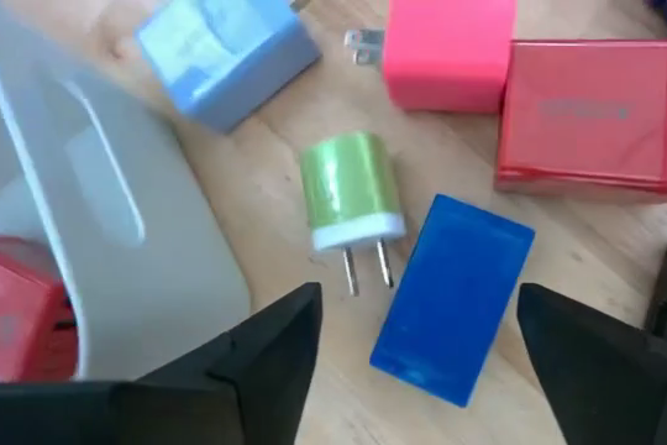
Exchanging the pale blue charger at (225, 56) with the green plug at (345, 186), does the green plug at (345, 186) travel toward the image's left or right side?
Left.
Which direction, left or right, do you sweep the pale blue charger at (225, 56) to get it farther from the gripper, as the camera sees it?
Left.
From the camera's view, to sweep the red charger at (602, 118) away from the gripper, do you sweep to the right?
Yes.
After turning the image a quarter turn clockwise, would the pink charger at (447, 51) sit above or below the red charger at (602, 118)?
Above.
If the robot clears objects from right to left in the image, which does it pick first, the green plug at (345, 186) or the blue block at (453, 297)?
The blue block.
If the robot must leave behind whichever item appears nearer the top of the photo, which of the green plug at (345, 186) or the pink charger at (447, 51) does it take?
The green plug.
